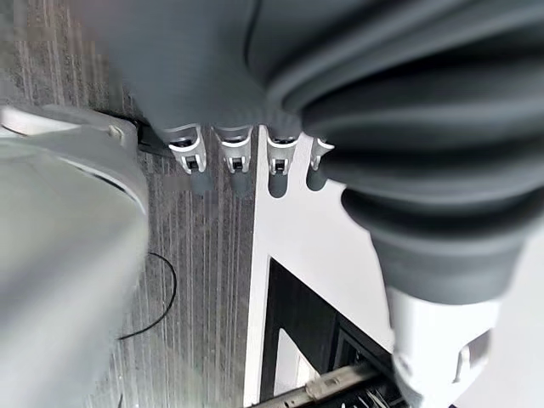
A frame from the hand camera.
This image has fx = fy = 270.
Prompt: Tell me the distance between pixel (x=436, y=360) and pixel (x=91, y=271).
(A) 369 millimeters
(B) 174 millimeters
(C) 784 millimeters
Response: B

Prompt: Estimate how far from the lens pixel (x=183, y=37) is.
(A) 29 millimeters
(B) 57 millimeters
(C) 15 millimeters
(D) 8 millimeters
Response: B

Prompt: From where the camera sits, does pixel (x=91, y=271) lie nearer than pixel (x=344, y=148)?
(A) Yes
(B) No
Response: B

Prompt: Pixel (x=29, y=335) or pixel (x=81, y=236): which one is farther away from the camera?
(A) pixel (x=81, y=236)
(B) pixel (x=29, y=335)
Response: A

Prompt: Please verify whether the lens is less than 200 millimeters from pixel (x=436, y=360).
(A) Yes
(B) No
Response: A

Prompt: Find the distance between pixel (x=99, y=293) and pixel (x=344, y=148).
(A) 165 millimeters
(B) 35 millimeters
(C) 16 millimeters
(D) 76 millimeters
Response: A

